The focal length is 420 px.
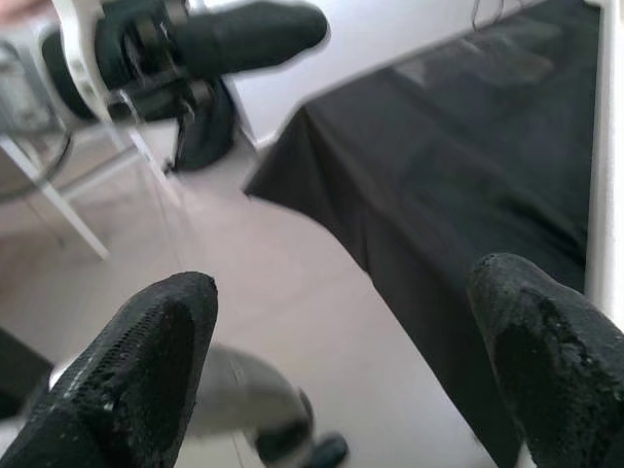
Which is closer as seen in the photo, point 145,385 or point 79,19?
point 145,385

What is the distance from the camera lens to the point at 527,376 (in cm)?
7.5

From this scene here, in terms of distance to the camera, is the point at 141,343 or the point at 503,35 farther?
the point at 503,35

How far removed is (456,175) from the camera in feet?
0.896

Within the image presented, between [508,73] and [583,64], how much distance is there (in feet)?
0.177

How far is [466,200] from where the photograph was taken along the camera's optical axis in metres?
0.258

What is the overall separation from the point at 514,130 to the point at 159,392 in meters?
0.292

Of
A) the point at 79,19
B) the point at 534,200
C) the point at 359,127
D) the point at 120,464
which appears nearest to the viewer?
the point at 120,464

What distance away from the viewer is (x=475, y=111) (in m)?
0.315

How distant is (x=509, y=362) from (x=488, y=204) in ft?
0.614

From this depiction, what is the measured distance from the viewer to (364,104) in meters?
0.355

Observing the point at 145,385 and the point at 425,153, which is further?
the point at 425,153

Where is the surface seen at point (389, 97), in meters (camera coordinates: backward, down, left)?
(-0.353, -0.115, -0.065)

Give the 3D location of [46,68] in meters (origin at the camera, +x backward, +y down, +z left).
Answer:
(-0.192, -0.077, 0.123)

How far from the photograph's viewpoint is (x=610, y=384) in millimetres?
59

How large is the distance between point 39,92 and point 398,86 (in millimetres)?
268

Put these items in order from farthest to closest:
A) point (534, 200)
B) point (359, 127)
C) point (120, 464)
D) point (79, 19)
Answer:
point (359, 127) → point (534, 200) → point (79, 19) → point (120, 464)

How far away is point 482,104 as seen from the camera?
320 mm

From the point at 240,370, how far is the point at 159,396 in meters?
0.341

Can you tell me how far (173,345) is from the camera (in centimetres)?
7.6

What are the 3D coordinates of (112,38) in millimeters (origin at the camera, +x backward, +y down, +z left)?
(-175, -82, 84)

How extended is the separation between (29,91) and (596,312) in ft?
0.790

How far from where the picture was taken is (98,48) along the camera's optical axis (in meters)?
0.178
